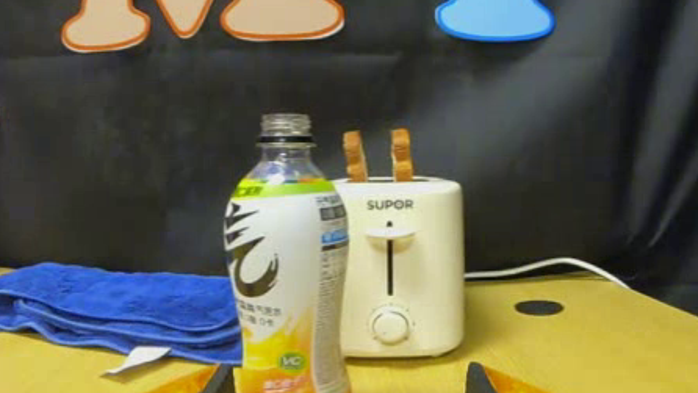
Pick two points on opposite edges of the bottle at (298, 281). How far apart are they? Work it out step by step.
Actual size ~ 5.7 cm
Endpoints: (233, 283), (344, 281)
Size in pixels = sqrt((344 - 233)**2 + (283 - 281)**2) = 111 px
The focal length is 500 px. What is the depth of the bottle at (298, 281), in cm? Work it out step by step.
Depth = focal length * actual size / size in pixels = 500 * 5.7 / 111 = 25.7 cm
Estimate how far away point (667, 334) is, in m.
0.42
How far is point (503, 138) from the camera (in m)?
0.68
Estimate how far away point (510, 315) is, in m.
0.54
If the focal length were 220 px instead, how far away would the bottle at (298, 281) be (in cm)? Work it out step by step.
Depth = focal length * actual size / size in pixels = 220 * 5.7 / 111 = 11.3 cm
